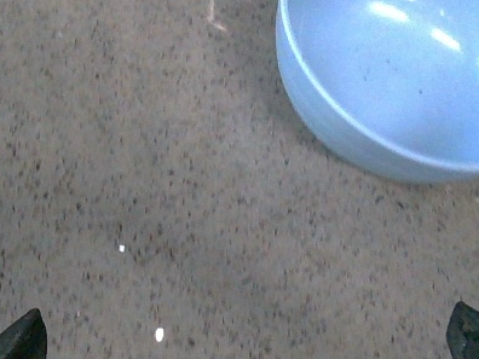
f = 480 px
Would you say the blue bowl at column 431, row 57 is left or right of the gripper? right
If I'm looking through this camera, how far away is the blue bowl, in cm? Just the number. 25.9
